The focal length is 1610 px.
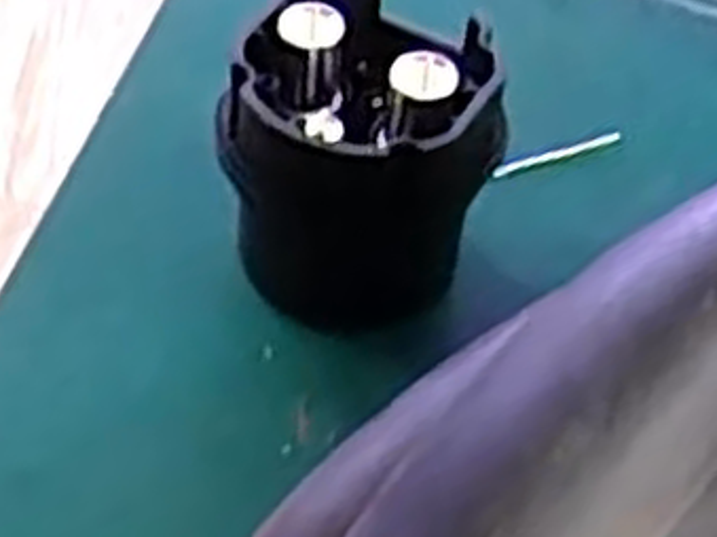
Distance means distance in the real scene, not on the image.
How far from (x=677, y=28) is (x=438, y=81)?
0.564 feet

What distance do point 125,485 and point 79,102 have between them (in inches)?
54.27

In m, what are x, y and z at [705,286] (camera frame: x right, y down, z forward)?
(0.056, 0.003, 0.269)

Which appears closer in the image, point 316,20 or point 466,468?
point 466,468

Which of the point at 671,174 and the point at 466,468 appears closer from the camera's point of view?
the point at 466,468

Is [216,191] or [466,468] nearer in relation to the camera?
[466,468]

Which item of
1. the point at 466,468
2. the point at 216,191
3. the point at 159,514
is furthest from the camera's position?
the point at 216,191

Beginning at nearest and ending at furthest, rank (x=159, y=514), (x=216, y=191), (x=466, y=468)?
(x=466, y=468)
(x=159, y=514)
(x=216, y=191)

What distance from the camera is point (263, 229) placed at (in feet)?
1.534

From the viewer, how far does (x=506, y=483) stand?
9.65 inches

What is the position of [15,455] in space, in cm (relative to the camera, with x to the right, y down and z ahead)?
(-9.3, 5.1, 42.9)

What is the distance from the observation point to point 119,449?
432 mm

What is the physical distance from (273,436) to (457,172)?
8.8 centimetres

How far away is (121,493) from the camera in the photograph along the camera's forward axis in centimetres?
42.4

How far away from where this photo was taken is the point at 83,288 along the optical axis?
458mm

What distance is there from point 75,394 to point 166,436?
2.9 cm

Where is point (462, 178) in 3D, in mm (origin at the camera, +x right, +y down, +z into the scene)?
(28, -24, 445)

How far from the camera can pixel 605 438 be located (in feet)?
0.819

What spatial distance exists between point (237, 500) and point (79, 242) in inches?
3.76

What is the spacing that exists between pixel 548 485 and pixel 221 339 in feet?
0.724

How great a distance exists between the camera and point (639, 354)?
26.0 centimetres

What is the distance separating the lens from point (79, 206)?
1.561 feet

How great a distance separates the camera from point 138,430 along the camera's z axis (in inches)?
17.15
